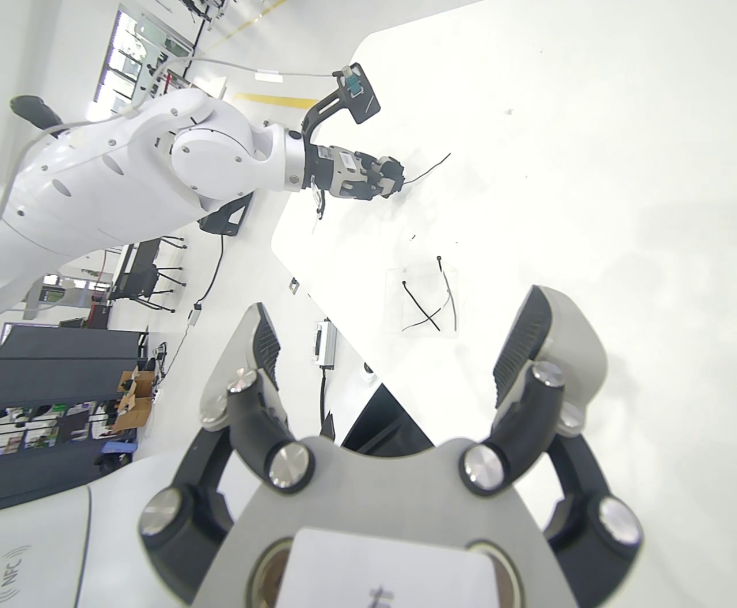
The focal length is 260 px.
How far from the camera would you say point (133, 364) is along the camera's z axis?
393.7 cm

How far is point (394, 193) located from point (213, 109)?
0.875 feet

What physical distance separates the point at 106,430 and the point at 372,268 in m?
5.726

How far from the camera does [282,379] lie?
1.776m

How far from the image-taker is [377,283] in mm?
435

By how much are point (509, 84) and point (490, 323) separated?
1.077 feet

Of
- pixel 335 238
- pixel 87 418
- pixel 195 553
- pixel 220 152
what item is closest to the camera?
pixel 195 553

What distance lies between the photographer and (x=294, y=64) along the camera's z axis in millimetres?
2842

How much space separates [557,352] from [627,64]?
1.221 ft

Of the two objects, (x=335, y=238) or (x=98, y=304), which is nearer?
(x=335, y=238)

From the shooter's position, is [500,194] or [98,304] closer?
[500,194]

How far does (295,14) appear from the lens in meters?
3.099

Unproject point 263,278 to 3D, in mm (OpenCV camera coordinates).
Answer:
(-1136, -56, 2290)

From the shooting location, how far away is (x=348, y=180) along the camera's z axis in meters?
0.356

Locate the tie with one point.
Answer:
[428, 168]

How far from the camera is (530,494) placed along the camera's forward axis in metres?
0.247

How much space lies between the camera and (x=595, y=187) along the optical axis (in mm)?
264

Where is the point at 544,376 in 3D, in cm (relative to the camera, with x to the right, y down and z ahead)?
(4.3, 2.6, 7.2)
